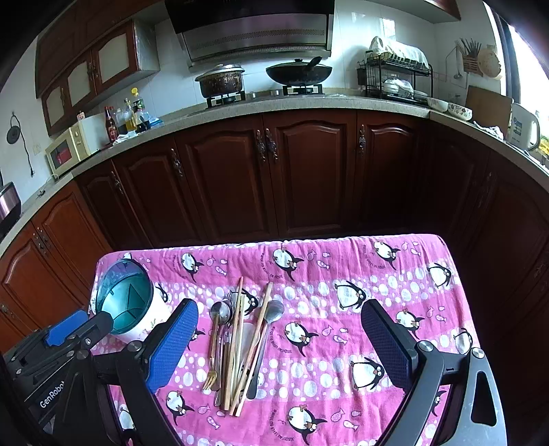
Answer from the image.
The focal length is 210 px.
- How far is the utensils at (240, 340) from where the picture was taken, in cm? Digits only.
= 31.3
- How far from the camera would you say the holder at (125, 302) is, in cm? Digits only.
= 29.0
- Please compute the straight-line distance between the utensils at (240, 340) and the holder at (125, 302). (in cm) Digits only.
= 21.3
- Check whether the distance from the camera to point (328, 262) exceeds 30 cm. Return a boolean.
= True
